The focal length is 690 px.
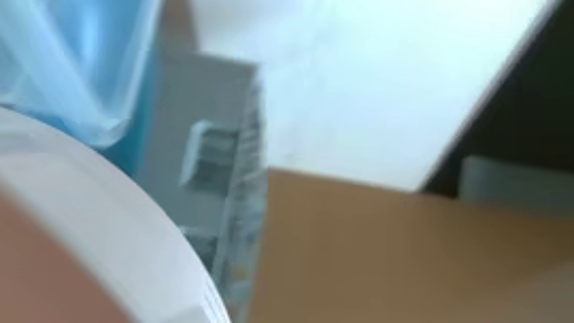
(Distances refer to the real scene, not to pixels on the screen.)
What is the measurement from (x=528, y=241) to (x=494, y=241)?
5.9cm

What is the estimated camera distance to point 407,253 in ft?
3.999

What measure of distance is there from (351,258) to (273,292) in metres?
0.151

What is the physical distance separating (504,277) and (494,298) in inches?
1.68

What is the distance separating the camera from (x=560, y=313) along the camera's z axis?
1.187 metres

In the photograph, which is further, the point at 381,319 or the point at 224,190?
the point at 381,319

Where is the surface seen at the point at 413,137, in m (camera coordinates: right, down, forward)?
(0.180, -0.032, 1.018)

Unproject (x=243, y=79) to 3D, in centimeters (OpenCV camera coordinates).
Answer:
(-4.0, -7.1, 61.9)

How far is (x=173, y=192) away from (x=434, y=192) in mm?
901

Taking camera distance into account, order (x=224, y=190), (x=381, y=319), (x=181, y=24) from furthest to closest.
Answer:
(x=381, y=319) → (x=181, y=24) → (x=224, y=190)

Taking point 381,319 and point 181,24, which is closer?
point 181,24

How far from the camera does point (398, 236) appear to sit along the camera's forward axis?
122.9cm

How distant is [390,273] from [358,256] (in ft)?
0.204

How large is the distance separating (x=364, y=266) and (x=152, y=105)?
69.7 cm

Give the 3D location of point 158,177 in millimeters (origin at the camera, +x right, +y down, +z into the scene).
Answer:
(-110, 14, 584)

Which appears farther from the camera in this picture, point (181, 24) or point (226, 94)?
point (181, 24)

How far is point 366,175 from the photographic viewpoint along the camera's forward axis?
3.984 feet

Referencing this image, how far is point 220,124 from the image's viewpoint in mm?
604

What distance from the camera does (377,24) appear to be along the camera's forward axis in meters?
0.752

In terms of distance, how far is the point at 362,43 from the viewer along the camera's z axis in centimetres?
78.9

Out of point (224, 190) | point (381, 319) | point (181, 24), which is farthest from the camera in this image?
point (381, 319)

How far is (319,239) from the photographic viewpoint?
1.228 metres

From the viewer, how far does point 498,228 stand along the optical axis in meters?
1.236
